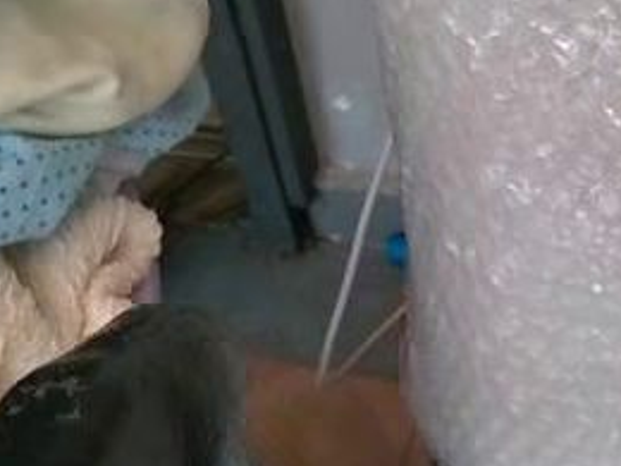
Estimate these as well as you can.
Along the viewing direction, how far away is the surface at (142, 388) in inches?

3.2 in

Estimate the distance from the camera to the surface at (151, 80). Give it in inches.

13.6 in

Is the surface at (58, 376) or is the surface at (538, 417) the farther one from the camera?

the surface at (538, 417)

